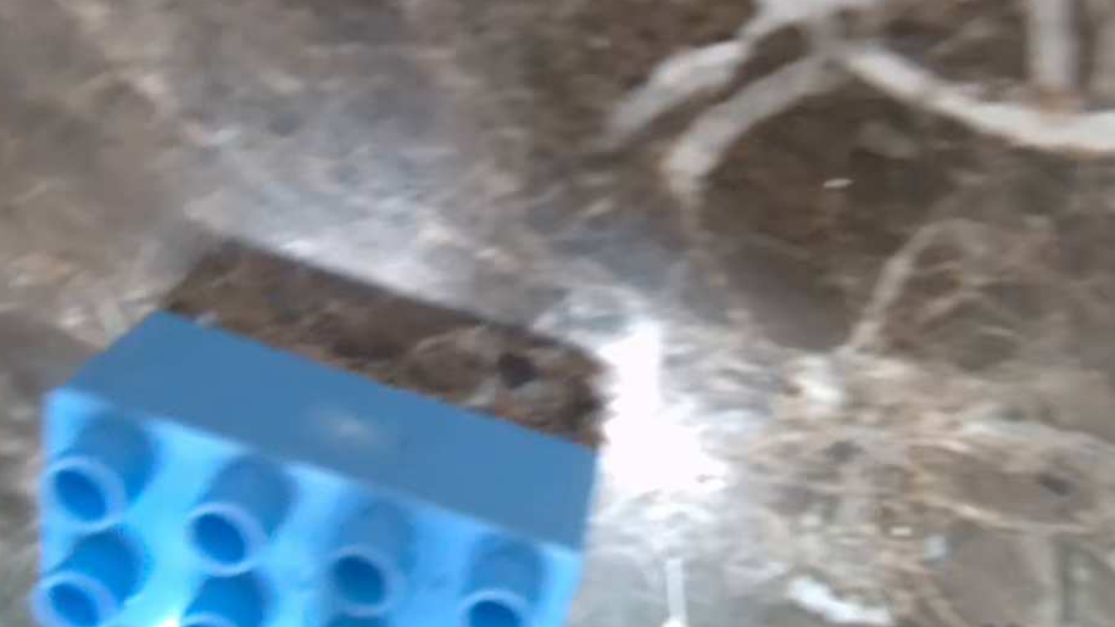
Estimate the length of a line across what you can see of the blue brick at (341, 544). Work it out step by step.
True size ≈ 6.2 cm
Edge pixels: (45, 453), (565, 613)
Apparent size = √((565 - 45)² + (613 - 453)²) = 544 px
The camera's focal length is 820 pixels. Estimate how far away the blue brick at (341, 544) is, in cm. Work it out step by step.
Depth = focal length · true size / apparent size = 820 · 6.2 / 544 = 9.3 cm
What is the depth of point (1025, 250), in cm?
10.0
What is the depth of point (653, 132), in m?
0.098
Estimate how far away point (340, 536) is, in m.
0.095
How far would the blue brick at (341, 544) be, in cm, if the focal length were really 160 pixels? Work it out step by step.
Depth = focal length · true size / apparent size = 160 · 6.2 / 544 = 1.8 cm
